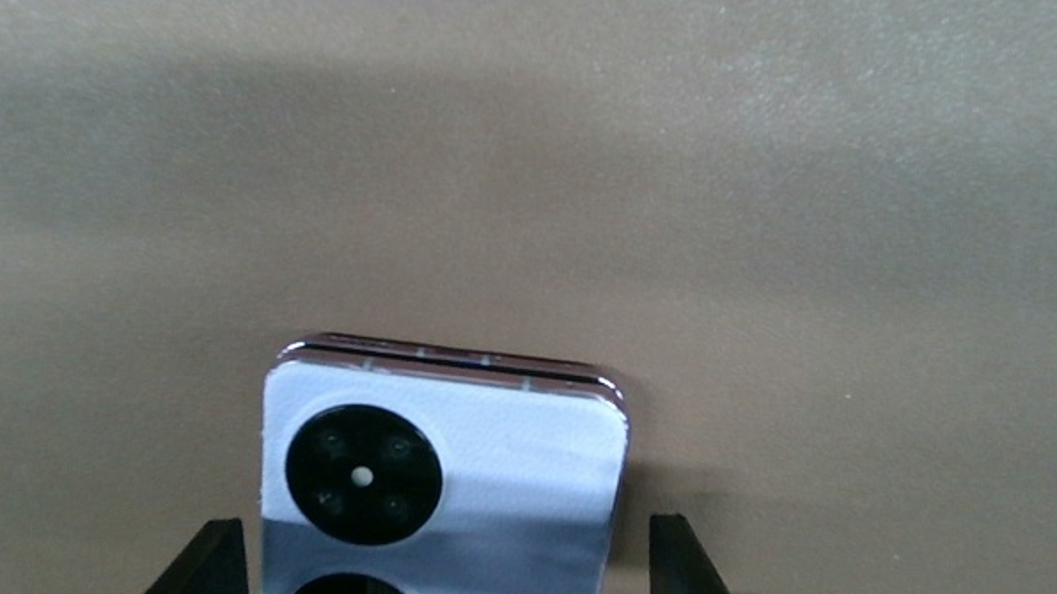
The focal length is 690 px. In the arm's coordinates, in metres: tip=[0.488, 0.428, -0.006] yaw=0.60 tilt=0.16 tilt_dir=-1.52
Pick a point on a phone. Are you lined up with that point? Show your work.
Phone: at (440, 481)
Spot straight below the gripper: (448, 529)
Offset right in the image ≈ 0.002 m
Offset up in the image ≈ 0.026 m
Image right, in the arm's axes = (cos(yaw), sin(yaw)) = (cos(0.60), sin(0.60)) = (0.825, 0.565)
Image up, in the arm's axes = (-sin(yaw), cos(yaw)) = (-0.565, 0.825)
Move = offset right · image right + offset up · image up = 0.002 · (0.825, 0.565) + 0.026 · (-0.565, 0.825) = (-0.013, 0.023) m
Target = tip + move = (0.488, 0.428) + (-0.013, 0.023) = (0.475, 0.451) m
Distance to move = √((-0.013)² + 0.023²) = 0.026 m
Lined up (within 0.02 m)? 0.026 ≥ 0.02, so no
